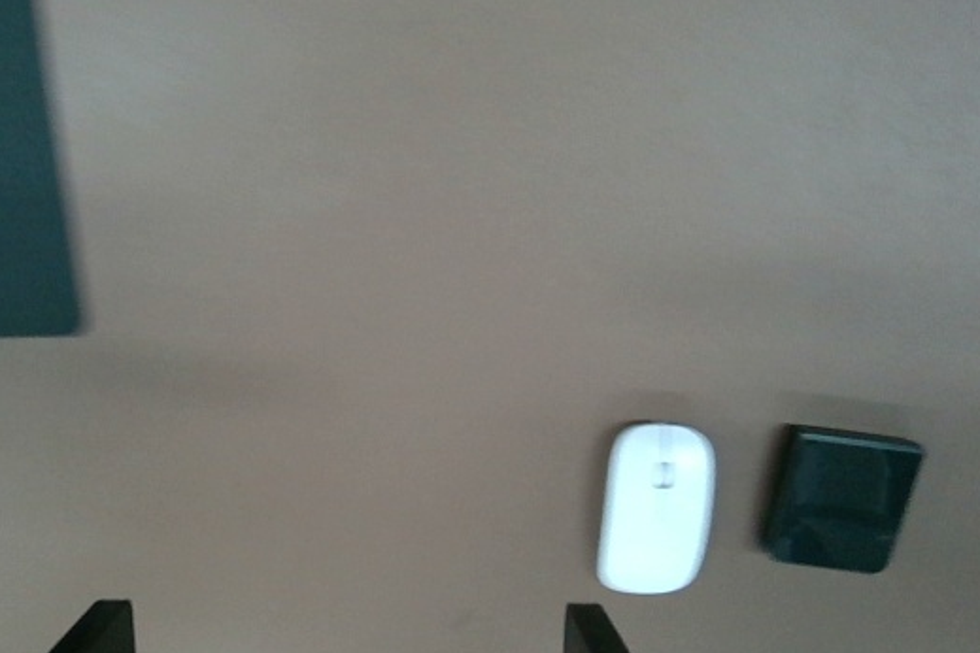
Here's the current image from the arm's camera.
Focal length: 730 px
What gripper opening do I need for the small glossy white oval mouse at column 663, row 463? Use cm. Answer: approximately 6.2 centimetres
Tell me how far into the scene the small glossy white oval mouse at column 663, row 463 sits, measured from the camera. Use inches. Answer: approximately 16.7 inches
